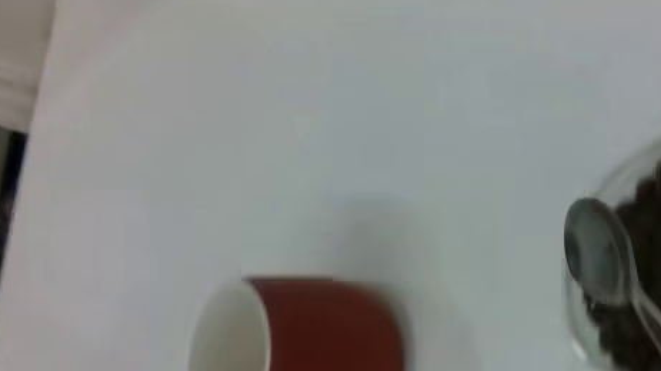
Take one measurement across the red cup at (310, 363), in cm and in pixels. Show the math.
Physical span ≈ 11.2 cm
Opposite edges: (187, 363), (403, 363)
Span in pixels = 403 - 187 = 216 px
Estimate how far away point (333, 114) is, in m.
0.538
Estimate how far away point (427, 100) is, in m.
0.478
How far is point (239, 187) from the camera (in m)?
0.606
